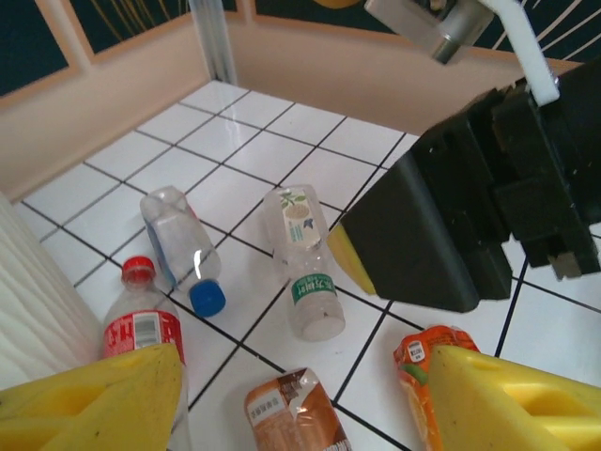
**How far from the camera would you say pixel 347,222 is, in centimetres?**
14.3 centimetres

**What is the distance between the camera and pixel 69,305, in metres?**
0.288 metres

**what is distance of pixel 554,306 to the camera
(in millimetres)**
346 millimetres

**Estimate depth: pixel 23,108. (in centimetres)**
51.0 centimetres

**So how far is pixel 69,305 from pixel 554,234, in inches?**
12.5 inches

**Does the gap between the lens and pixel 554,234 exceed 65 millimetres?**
Yes

